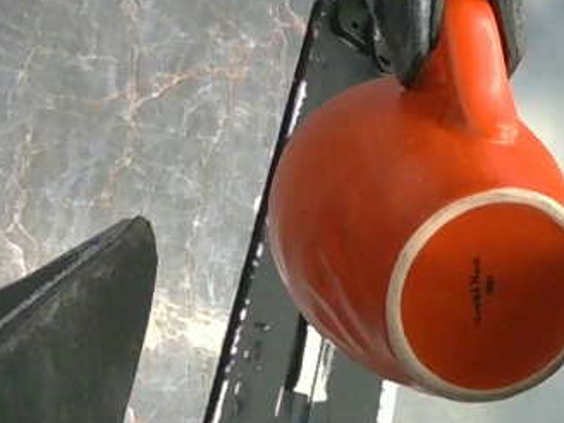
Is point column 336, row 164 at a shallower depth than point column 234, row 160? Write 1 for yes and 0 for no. 1
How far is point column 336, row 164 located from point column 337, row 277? Roughly 23 mm in a straight line.
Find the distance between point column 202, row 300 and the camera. Looks like 442 mm.
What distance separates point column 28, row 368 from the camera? Maybe 99 mm.
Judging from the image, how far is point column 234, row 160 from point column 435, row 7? They're about 340 mm apart.
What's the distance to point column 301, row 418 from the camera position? It's 461 mm away.
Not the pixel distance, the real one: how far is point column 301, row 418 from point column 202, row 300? 95 mm or so.
